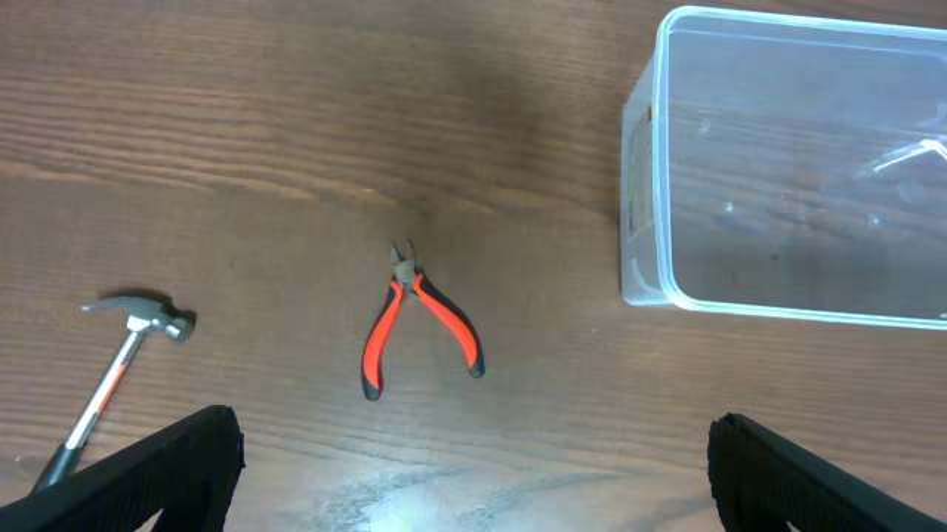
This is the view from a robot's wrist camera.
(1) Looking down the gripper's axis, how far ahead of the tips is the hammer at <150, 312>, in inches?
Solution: Around 7.9 in to go.
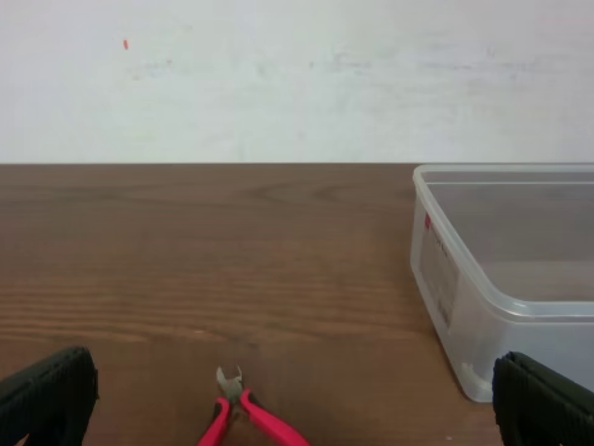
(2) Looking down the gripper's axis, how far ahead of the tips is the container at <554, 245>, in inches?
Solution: Around 11.1 in to go.
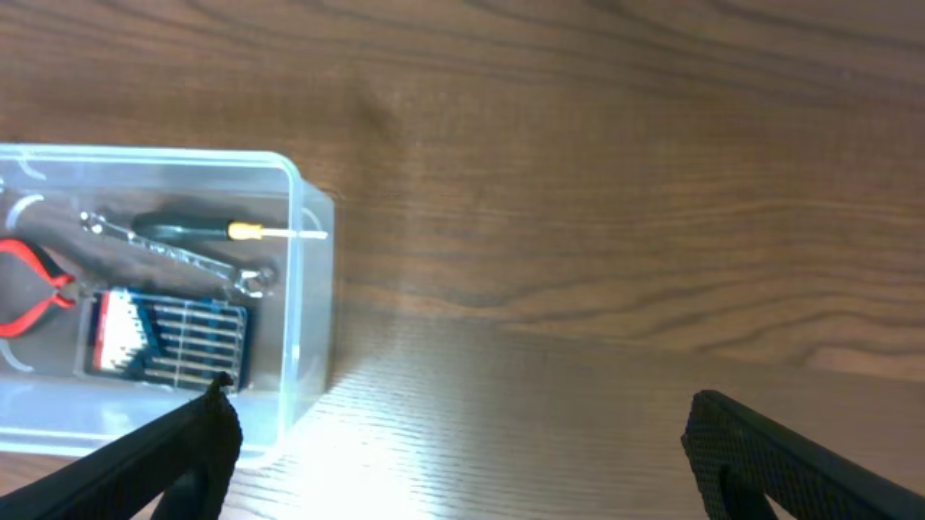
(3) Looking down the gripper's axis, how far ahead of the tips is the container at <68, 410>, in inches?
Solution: Around 8.2 in to go.
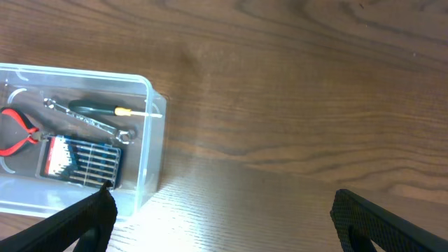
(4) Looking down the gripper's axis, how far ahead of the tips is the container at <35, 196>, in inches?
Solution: Around 8.1 in to go.
